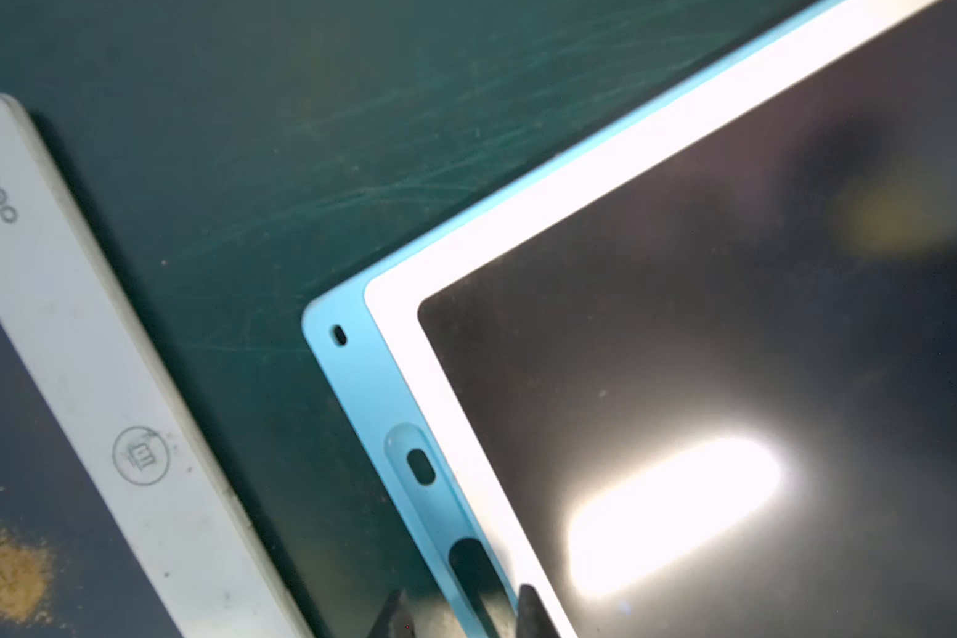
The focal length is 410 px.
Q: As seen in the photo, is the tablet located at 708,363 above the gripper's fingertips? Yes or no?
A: Yes.
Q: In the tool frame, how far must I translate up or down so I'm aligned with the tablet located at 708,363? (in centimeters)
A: 4.4 cm up.
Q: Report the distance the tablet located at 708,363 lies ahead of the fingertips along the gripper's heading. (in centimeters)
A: 2.4 cm forward.
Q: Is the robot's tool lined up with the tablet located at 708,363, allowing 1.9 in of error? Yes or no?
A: No.
